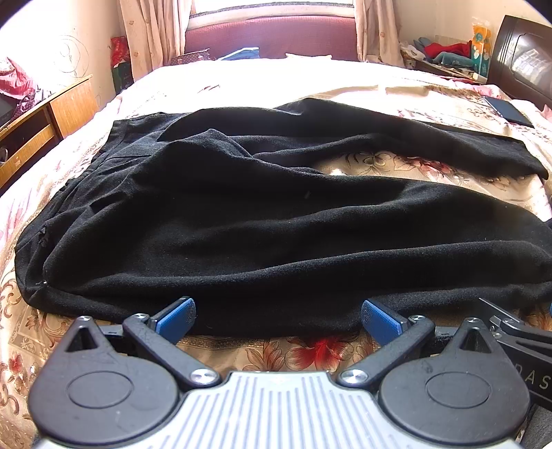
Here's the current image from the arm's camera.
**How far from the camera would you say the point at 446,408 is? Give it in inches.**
Roughly 1.6 in

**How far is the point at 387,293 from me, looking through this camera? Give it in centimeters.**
Roughly 16.8 cm

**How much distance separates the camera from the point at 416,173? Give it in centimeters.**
Roughly 28.4 cm

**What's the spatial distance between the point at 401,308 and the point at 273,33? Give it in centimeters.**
Roughly 214.1 cm

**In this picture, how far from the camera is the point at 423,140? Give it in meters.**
Roughly 0.305 m

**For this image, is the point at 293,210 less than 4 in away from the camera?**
Nope

